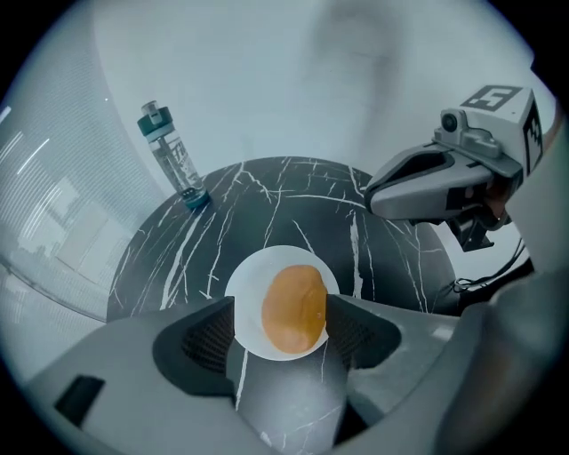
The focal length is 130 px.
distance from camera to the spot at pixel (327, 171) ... 36.1 centimeters.
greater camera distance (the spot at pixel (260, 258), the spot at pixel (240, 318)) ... The spot at pixel (260, 258).
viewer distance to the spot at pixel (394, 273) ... 17.2 centimeters.
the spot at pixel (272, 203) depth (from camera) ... 29.2 centimeters.
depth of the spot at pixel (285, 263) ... 19.4 centimeters.
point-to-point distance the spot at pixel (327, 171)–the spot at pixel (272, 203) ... 19.7 centimeters.
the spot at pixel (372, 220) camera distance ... 23.9 centimeters.
